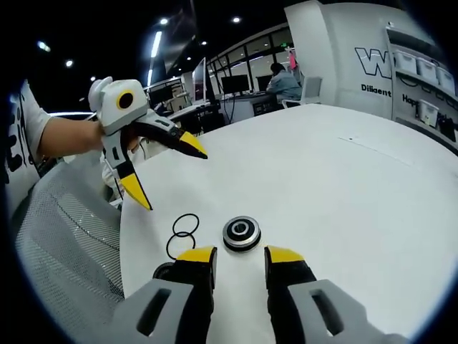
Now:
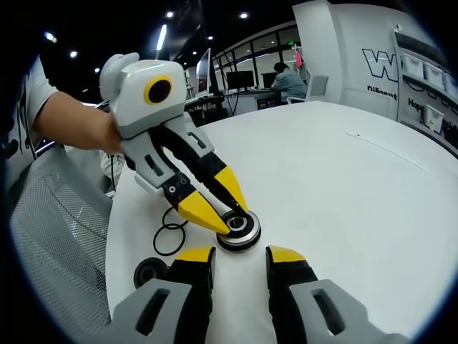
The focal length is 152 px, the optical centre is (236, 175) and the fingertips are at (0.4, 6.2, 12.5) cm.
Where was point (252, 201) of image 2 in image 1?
[252, 207]
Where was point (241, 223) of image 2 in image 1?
[244, 228]
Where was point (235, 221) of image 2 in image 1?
[238, 227]
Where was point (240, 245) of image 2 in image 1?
[242, 247]
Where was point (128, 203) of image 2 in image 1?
[138, 212]
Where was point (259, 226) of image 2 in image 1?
[259, 230]
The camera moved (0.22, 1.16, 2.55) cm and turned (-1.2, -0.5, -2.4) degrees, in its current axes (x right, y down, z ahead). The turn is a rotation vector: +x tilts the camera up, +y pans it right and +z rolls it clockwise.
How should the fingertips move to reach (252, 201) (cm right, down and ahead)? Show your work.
Match in image 1: (252, 207)
Lens distortion: small
Corrected for the turn = (252, 207) rotated by (1.2, 0.5, 2.4) degrees = (252, 204)
Shift in y = 204 - 201 = 3 px, too small to triangulate
Depth by eye ~ 18.3 cm
Right of the camera ~ 2.1 cm
Down from the camera ~ 3.1 cm
Offset = (right, down, depth) - fingertips = (2.1, 3.1, 18.3) - (0.4, 6.2, 12.5) = (1.7, -3.1, 5.8) cm
Between the fingers? no
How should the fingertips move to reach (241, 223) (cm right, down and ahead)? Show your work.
Match in image 1: (244, 228)
Lens distortion: small
Corrected for the turn = (244, 228) rotated by (1.2, 0.5, 2.4) degrees = (243, 225)
Shift in x = 243 - 241 = 2 px, too small to triangulate
Depth by eye ~ 13.5 cm
Right of the camera = (x - centre x) * depth / focal length = (241 - 236) * 13.5 / 152 = 0.4 cm
Down from the camera = (y - centre y) * depth / focal length = (223 - 175) * 13.5 / 152 = 4.3 cm
Offset = (right, down, depth) - fingertips = (0.4, 4.3, 13.5) - (0.4, 6.2, 12.5) = (0.0, -1.9, 1.0) cm
Between the fingers? no
